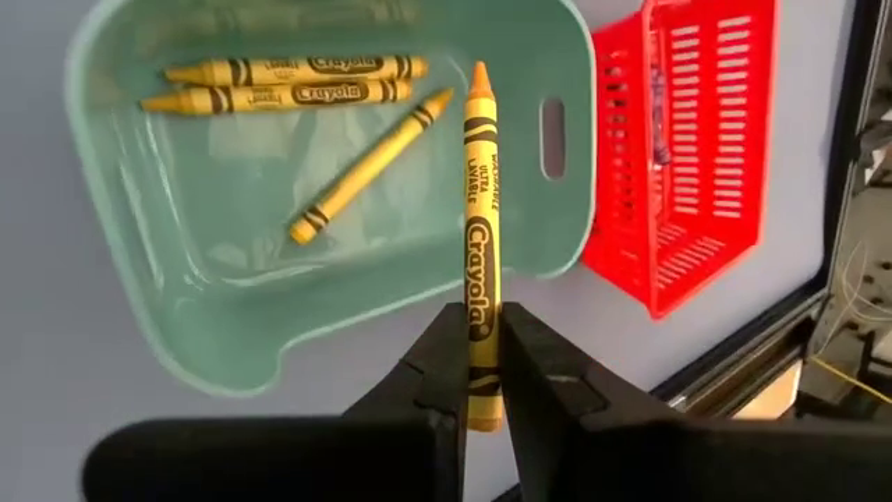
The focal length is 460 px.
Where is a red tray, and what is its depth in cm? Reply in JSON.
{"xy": [683, 154], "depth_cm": 29.4}
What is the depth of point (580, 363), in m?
0.072
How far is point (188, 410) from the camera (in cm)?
17.2
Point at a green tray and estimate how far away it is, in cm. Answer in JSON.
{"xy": [167, 335], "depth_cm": 11.2}
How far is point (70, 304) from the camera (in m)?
0.146
